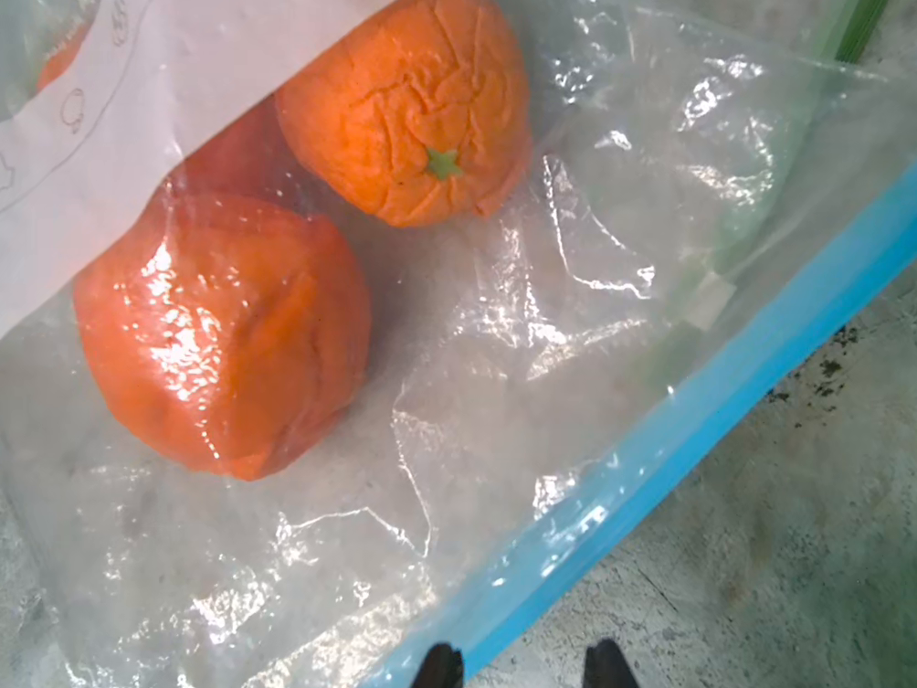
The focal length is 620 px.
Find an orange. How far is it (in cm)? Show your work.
Location: (403, 113)
Edge pixels: (331, 185), (520, 53)
Apparent size = sqrt((520 - 331)^2 + (185 - 53)^2) = 231 px
Physical size ≈ 6.0 cm
Distance from the camera = focal length * physical size / apparent size = 620 * 6.0 / 231 = 16.1 cm
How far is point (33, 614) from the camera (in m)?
0.211
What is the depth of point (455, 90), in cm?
15.4
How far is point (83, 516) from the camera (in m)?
0.215
